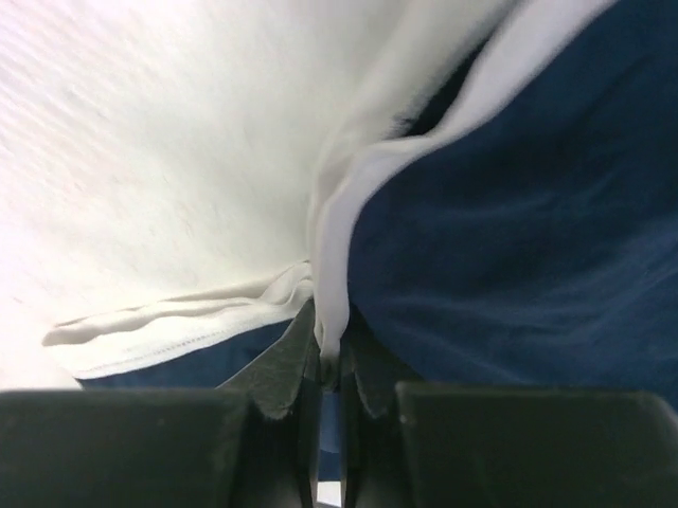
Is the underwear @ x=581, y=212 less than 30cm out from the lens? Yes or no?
Yes.

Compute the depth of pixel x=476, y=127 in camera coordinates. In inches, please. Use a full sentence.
The z-distance from the camera to pixel x=476, y=127 is 4.0in.

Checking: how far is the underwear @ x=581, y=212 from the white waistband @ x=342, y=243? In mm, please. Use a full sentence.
Measured in 3D, the distance from the underwear @ x=581, y=212 to the white waistband @ x=342, y=243 is 63mm.

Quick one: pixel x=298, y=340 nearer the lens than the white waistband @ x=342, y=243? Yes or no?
Yes.

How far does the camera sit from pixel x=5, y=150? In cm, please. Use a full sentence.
Pixel x=5, y=150 is at a depth of 10.7cm.

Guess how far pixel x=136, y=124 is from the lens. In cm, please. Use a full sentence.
The distance between the lens and pixel x=136, y=124 is 10.2cm.

